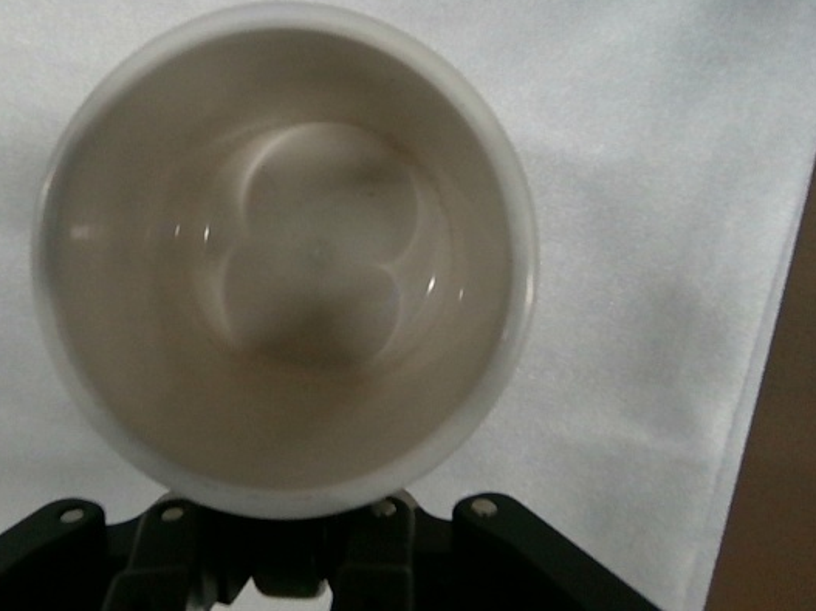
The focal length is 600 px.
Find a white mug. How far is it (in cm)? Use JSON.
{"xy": [287, 231], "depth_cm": 19.1}
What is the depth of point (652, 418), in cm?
18.9
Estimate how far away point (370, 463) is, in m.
0.13
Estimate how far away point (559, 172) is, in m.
0.19
